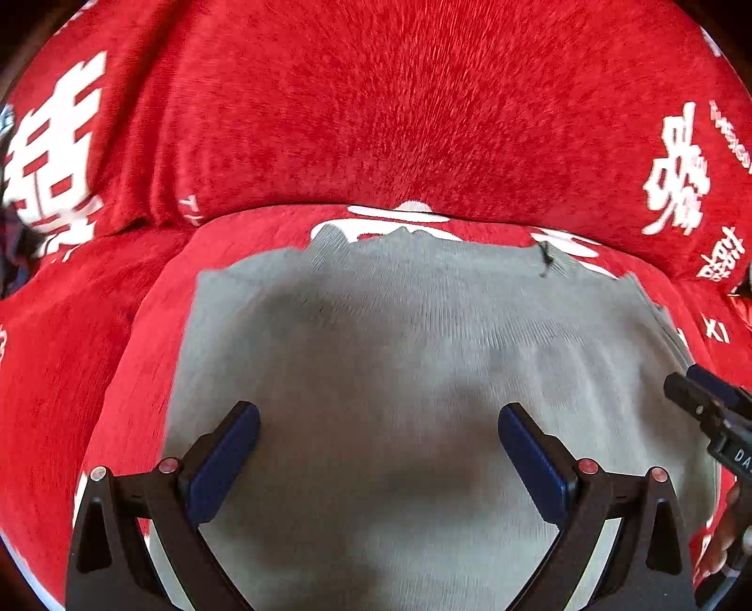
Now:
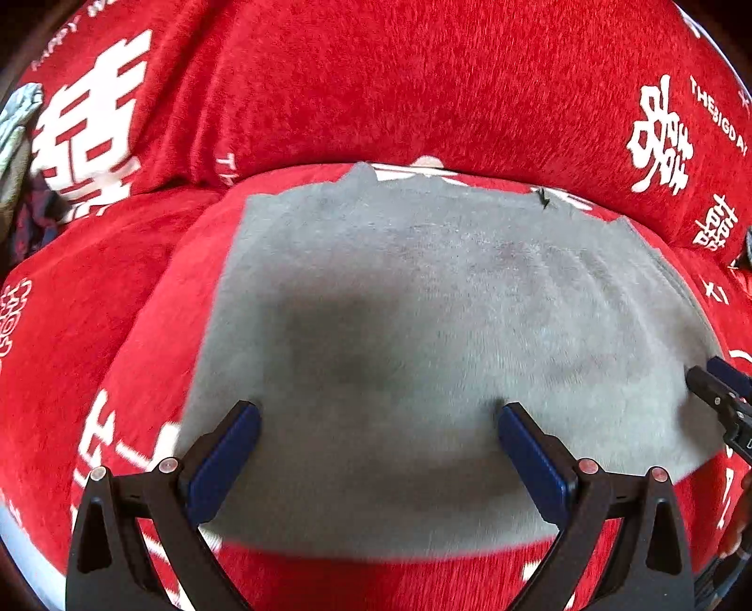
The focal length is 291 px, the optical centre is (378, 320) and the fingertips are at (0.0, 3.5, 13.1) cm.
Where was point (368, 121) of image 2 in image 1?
[342, 162]
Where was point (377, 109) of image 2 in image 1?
[351, 147]
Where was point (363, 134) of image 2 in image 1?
[336, 177]
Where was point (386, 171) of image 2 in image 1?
[364, 219]
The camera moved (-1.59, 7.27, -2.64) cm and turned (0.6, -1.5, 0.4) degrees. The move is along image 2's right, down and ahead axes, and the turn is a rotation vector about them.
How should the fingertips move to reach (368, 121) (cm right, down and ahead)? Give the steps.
Same point in image 1: (342, 162)
Lens distortion: too large to triangulate
Depth ~ 24.9 cm
Right of the camera ~ -1.1 cm
Down from the camera ~ -20.6 cm
From the fingertips = (right, down, depth) - fingertips = (-1.1, -20.6, 24.9) - (0.0, 3.5, 13.1) = (-1.1, -24.1, 11.8) cm
Is that point where the fingertips would close? no
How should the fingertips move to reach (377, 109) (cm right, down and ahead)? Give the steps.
Same point in image 1: (351, 147)
Lens distortion: too large to triangulate
Depth ~ 23.6 cm
Right of the camera ~ -0.2 cm
Down from the camera ~ -21.3 cm
From the fingertips = (right, down, depth) - fingertips = (-0.2, -21.3, 23.6) - (0.0, 3.5, 13.1) = (-0.2, -24.8, 10.5) cm
Is that point where the fingertips would close? no
